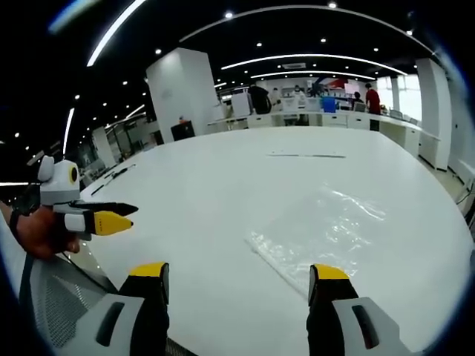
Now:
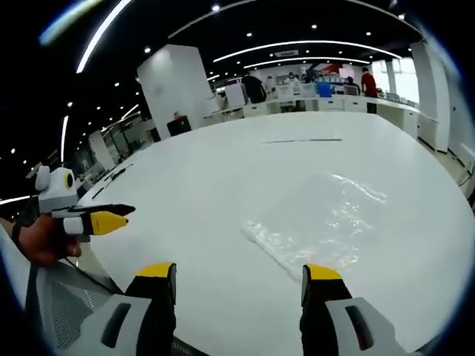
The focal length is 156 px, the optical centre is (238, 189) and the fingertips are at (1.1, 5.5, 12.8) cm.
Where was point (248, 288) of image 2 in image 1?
[249, 297]
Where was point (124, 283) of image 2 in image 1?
[119, 283]
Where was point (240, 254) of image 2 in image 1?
[242, 263]
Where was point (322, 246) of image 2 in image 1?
[323, 260]
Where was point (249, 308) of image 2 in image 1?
[251, 316]
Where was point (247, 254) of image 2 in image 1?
[249, 264]
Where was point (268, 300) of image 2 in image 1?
[269, 309]
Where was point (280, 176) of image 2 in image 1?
[283, 190]
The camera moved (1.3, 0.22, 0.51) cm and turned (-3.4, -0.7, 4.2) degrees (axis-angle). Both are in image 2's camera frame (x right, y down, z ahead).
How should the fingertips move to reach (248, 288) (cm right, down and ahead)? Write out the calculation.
In image 1: (249, 297)
Lens distortion: too large to triangulate
Depth ≈ 15.9 cm
Right of the camera ≈ 1.2 cm
Down from the camera ≈ 11.9 cm
Offset = (right, down, depth) - fingertips = (1.2, 11.9, 15.9) - (1.1, 5.5, 12.8) = (0.1, 6.4, 3.1) cm
Between the fingers? no
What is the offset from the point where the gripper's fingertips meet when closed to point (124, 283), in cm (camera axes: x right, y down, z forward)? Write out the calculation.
In image 1: (119, 283)
Lens distortion: too large to triangulate
Depth ≈ 18.4 cm
Right of the camera ≈ -20.5 cm
Down from the camera ≈ 17.0 cm
Offset = (right, down, depth) - fingertips = (-20.5, 17.0, 18.4) - (1.1, 5.5, 12.8) = (-21.6, 11.5, 5.6) cm
Between the fingers? no
